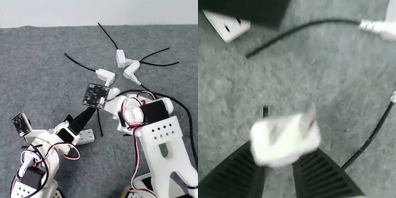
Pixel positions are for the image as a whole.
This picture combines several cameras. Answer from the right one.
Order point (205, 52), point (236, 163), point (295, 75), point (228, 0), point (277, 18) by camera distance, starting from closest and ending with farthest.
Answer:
1. point (236, 163)
2. point (228, 0)
3. point (277, 18)
4. point (205, 52)
5. point (295, 75)

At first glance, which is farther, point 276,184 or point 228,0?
point 276,184

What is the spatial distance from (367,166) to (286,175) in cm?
11.5

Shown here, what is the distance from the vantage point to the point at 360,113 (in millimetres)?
273

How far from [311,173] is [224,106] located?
155 mm

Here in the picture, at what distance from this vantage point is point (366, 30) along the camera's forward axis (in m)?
0.251

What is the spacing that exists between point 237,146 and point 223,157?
1.8cm

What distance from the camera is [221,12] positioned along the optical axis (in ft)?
0.551

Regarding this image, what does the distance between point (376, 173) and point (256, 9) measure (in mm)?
263

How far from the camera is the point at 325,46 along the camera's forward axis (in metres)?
0.241

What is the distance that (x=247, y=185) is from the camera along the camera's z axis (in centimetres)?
8.7

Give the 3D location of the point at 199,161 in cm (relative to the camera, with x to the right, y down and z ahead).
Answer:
(-10.5, 6.7, 23.1)

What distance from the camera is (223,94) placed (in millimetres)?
222

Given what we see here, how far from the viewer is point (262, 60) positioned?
0.226 metres

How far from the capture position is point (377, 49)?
26.0cm

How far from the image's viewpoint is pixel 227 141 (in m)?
0.234

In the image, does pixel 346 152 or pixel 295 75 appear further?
pixel 346 152

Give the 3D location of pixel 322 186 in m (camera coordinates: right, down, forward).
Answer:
(0.011, 0.036, 0.089)

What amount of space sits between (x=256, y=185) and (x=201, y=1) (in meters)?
0.135

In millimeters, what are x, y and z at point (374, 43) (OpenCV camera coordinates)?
(93, -67, 257)

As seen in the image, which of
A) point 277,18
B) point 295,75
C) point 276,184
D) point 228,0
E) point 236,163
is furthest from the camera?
point 276,184

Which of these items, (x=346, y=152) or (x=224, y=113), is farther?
(x=346, y=152)

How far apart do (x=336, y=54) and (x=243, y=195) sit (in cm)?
19.8
